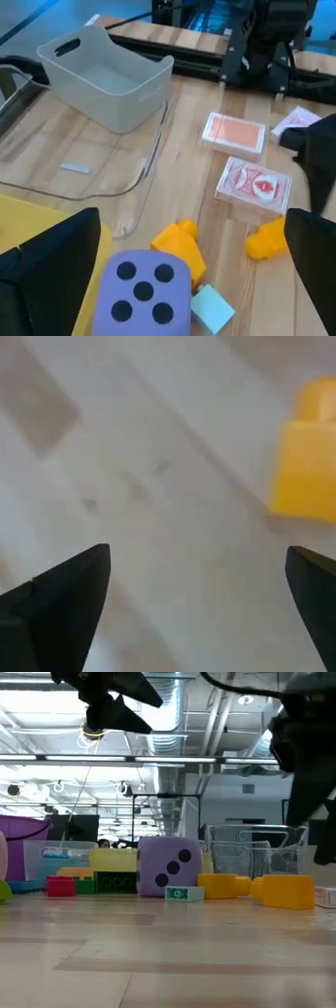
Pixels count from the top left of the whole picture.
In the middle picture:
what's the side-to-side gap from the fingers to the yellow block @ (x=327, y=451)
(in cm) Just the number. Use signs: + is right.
4.8

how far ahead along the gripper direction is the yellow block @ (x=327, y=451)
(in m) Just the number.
0.019

